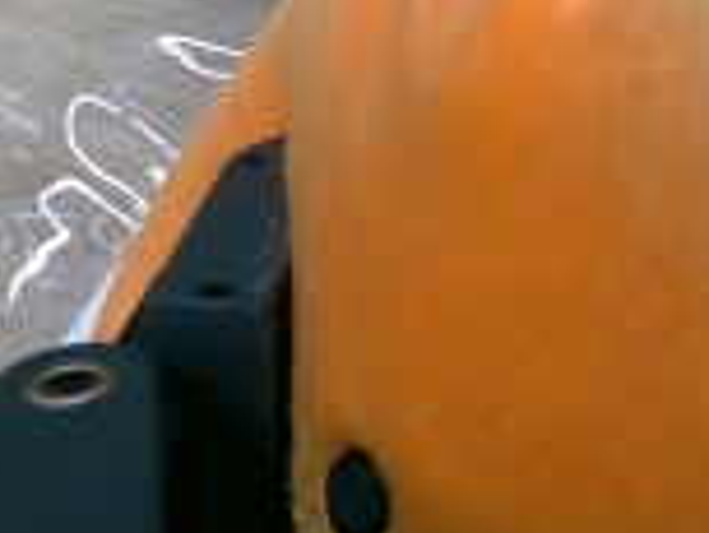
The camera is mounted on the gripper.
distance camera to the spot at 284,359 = 84 mm
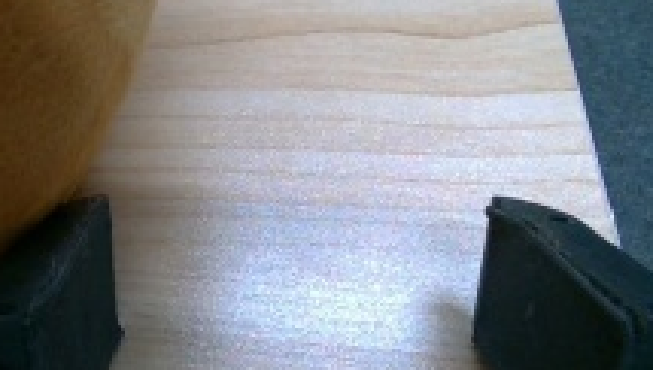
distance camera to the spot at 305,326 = 107 mm
